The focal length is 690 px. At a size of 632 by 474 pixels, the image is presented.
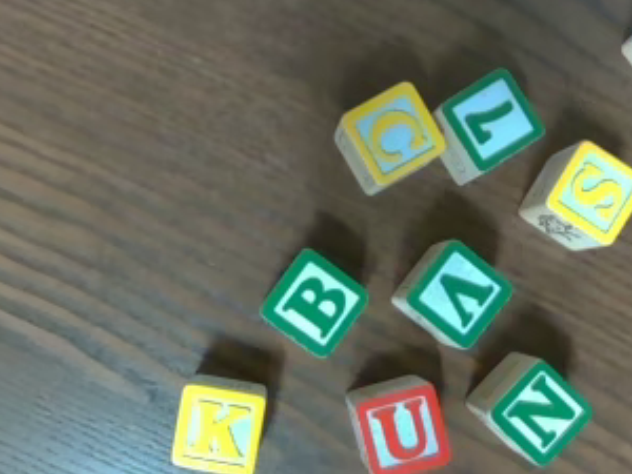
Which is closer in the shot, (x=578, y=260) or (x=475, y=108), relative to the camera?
(x=475, y=108)

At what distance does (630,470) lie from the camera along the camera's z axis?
0.918 ft

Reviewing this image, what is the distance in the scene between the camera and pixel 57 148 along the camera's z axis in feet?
0.903

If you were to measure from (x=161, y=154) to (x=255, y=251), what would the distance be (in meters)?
0.055

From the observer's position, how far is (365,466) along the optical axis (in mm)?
272

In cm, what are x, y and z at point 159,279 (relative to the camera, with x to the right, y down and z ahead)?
(-6.3, 1.7, 27.3)

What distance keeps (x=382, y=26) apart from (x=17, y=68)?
149 mm

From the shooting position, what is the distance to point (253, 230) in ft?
0.911

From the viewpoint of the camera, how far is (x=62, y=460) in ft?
0.867

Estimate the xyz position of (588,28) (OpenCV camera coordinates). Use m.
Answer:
(0.114, -0.087, 0.295)

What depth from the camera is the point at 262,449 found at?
270 millimetres

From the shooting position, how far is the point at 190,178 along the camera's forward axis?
27.8 cm

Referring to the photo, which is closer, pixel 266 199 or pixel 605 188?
pixel 605 188

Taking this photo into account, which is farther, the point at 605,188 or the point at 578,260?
the point at 578,260

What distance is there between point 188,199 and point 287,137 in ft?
0.155

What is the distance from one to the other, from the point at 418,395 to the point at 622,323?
101 millimetres

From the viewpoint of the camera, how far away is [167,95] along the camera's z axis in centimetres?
28.0

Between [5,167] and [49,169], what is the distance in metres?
0.018

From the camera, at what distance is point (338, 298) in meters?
0.247

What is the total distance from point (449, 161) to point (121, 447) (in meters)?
0.174

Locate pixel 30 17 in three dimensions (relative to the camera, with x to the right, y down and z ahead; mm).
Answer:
(-115, -88, 279)
